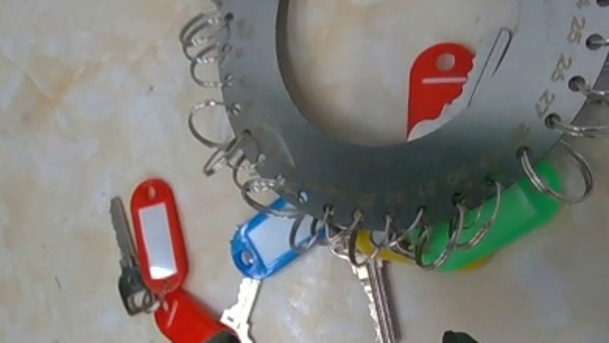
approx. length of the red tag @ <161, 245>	48 mm
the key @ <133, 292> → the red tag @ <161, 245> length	30 mm
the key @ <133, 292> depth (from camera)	270 mm
